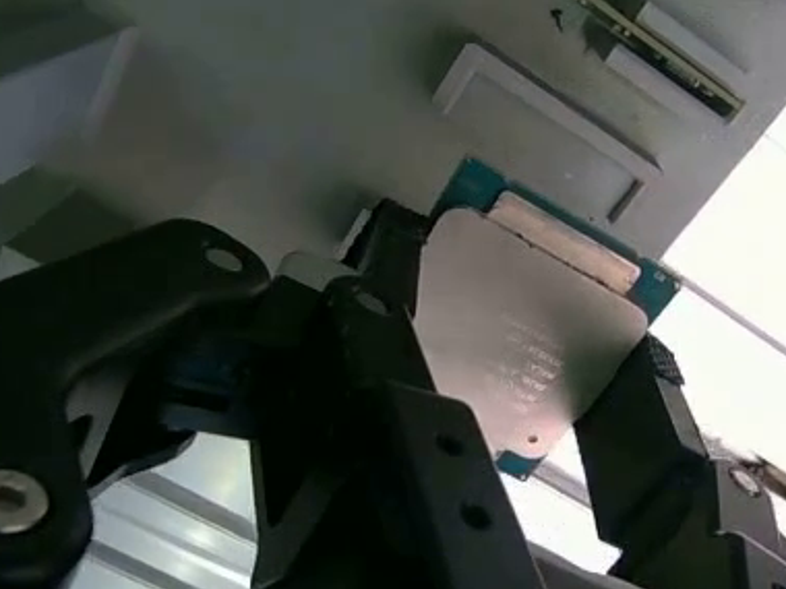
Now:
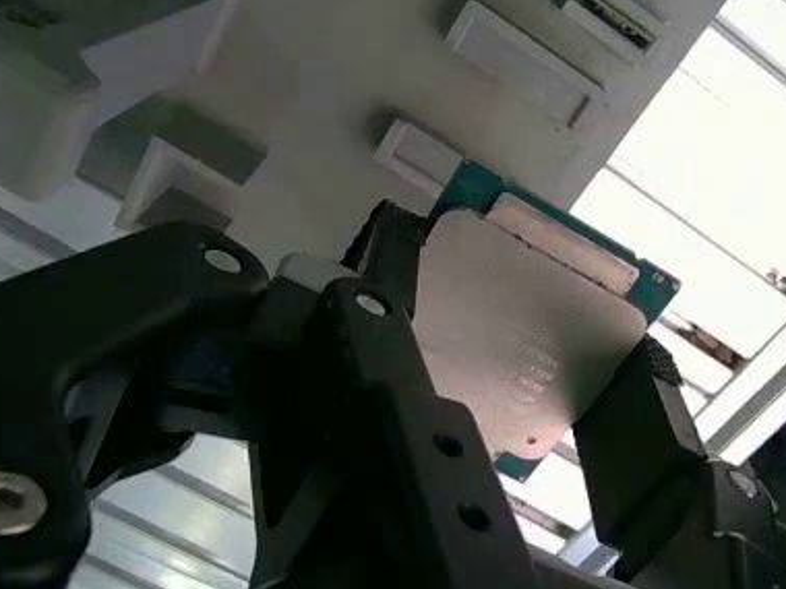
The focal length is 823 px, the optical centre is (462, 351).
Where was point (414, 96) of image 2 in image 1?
[388, 172]
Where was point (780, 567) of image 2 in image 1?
on the gripper
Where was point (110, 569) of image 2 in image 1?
out of view
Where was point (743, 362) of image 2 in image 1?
out of view
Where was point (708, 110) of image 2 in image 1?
out of view
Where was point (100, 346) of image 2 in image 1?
on the gripper
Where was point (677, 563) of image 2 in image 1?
on the gripper
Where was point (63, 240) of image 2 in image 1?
out of view
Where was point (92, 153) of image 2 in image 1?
out of view
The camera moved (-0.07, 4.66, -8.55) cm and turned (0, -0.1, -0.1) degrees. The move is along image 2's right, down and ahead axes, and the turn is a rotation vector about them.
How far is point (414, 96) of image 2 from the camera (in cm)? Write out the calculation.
Match in image 1: (388, 172)
Lens distortion: small
Corrected for the turn = (388, 172) rotated by (0, 0.1, 0.1) degrees = (390, 172)
Disparity in y = 172 - 96 = 76 px
Pixels from centre = 172 - 351 = -179 px
Depth = (focal length * move down - pixels from centre * move ahead) / disparity = (823 * 4.66 - (-179) * (-8.55)) / 76 = (3835.18 - 1530.45) / 76 = 2304.73 / 76 = 30.3 cm
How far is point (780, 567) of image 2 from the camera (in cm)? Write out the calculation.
Match in image 1: it moves with the camera, so can't triangulate
Estimated depth ≈ 10.1 cm
